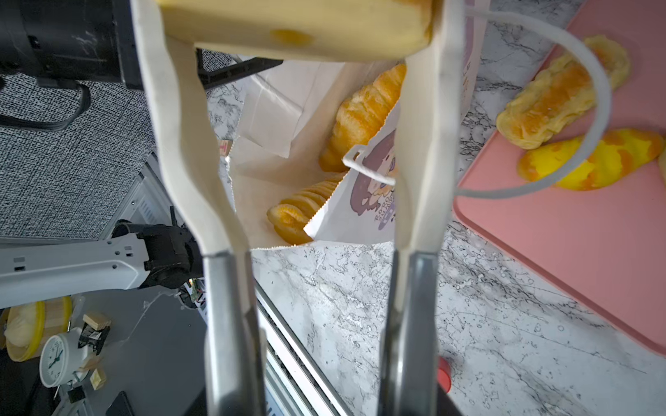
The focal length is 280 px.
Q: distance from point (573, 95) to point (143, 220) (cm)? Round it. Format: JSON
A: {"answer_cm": 81}
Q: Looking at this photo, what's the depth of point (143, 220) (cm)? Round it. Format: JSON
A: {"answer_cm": 64}
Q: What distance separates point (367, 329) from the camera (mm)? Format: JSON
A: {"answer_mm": 422}
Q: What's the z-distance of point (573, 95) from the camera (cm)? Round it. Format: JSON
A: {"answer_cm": 32}
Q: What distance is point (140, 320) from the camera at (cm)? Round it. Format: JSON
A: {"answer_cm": 60}
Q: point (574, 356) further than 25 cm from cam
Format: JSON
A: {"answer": true}
